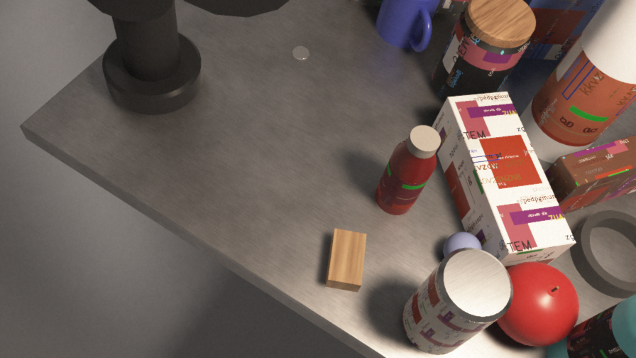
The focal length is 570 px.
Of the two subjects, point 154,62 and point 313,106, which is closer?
point 154,62

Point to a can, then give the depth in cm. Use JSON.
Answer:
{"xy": [457, 301], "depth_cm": 47.0}

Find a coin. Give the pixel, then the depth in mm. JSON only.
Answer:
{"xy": [300, 52], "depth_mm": 739}

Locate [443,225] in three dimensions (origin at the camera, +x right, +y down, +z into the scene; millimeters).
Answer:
(141, 52, 644)

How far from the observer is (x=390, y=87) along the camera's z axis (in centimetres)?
73.4

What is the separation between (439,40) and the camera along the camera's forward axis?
786 millimetres

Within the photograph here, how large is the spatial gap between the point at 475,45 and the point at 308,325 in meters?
0.750

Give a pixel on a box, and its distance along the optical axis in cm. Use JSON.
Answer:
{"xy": [499, 180], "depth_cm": 59.8}

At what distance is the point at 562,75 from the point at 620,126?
18.6cm

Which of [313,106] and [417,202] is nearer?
[417,202]

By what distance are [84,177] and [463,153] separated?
963mm

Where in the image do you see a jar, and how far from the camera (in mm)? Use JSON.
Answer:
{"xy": [483, 47], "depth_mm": 632}

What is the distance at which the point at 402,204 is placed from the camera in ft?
2.034

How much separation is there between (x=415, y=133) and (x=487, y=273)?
0.148 meters

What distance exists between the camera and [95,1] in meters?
0.525

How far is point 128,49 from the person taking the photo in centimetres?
60.5

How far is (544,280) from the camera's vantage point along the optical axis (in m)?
0.543

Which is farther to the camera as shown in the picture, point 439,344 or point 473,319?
point 439,344

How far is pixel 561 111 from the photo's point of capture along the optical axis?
642 mm

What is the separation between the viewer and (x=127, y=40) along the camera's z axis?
0.594 m

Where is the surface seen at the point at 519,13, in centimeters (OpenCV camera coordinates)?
(22.5, -18.4, 63.9)
